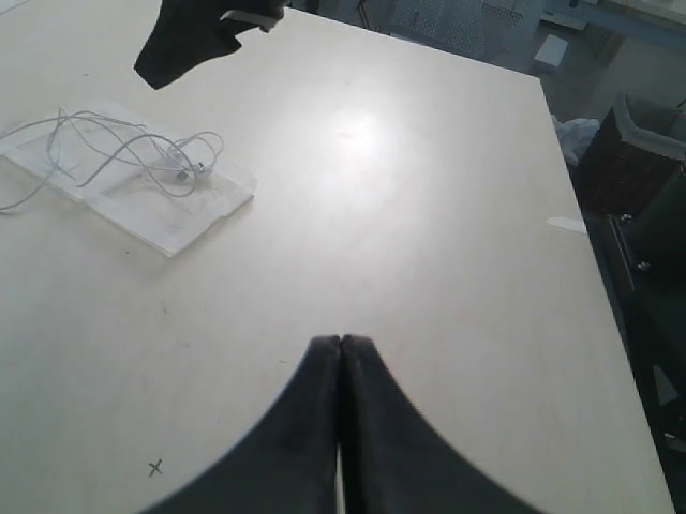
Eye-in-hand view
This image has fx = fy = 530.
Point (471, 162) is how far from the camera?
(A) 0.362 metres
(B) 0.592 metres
B

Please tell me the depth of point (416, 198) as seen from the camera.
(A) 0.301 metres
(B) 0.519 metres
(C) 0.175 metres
B

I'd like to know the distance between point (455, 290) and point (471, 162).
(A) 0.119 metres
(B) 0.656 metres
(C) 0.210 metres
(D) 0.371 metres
C

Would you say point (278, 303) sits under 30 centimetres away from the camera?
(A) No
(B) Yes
A

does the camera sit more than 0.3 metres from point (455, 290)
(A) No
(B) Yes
B

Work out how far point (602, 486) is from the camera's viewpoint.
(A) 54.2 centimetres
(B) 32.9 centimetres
B

